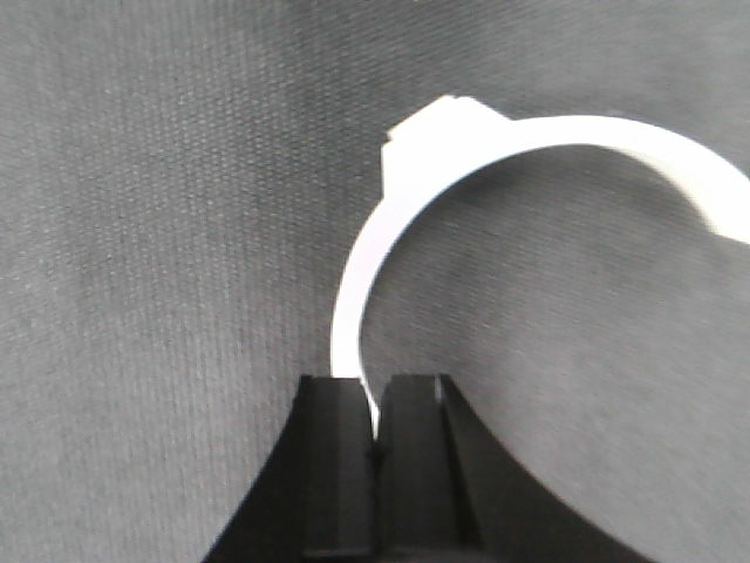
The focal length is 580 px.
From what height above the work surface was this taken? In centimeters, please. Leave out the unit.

15

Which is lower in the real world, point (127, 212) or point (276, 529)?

point (127, 212)

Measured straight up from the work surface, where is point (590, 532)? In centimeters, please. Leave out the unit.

10

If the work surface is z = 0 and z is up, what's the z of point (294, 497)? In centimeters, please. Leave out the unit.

9

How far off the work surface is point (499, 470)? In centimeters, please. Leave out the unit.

8

